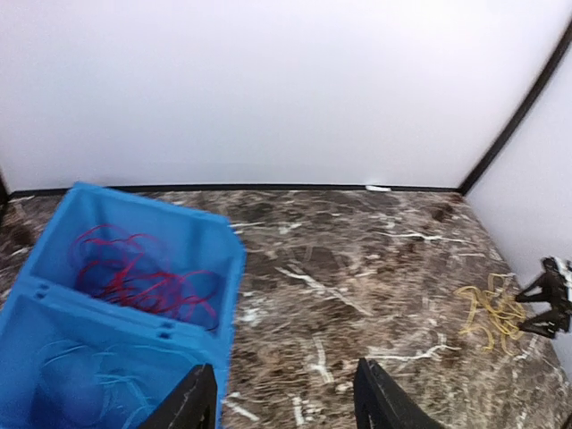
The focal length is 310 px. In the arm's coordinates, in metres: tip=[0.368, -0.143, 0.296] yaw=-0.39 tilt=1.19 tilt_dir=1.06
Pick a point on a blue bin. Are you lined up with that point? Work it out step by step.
Blue bin: pixel (233, 268)
Where the gripper would land if lowered vertically: (214, 426)
Gap right in the image ≈ 0.001 m
Gap up in the image ≈ 0.192 m
Image right, in the arm's axes = (cos(yaw), sin(yaw)) = (cos(-0.39), sin(-0.39)) = (0.925, -0.380)
Image up, in the arm's axes = (-sin(yaw), cos(yaw)) = (0.380, 0.925)
Move = gap right × image right + gap up × image up = 0.001 × (0.925, -0.380) + 0.192 × (0.380, 0.925) = (0.074, 0.177) m
New position = tip + move = (0.368, -0.143) + (0.074, 0.177) = (0.442, 0.034) m
Length of the move = √(0.074² + 0.177²) = 0.192 m
Lined up (within 0.02 m)? 0.192 ≥ 0.02, so no
